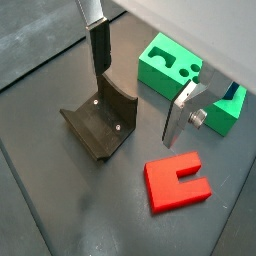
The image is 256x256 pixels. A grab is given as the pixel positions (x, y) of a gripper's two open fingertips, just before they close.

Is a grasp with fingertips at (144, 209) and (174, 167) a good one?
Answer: No

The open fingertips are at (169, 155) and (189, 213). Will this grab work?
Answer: Yes

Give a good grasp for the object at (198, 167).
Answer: [[166, 155], [183, 215]]

